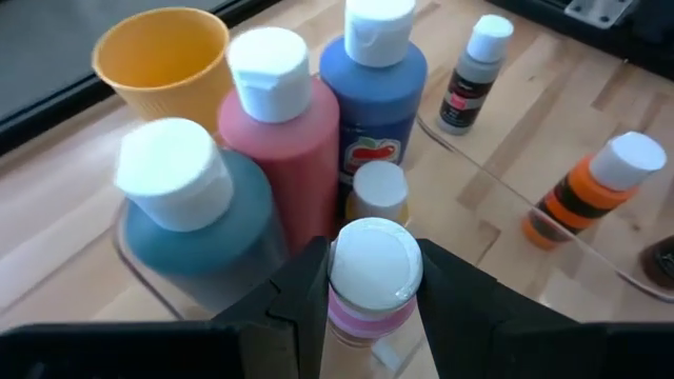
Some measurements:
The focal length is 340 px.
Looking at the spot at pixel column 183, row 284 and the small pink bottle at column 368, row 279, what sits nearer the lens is the small pink bottle at column 368, row 279.
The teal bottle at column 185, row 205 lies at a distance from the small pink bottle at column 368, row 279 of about 0.053 m.
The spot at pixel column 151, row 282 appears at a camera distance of 0.240 m.
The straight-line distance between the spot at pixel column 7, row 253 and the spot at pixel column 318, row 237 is 0.279 m.
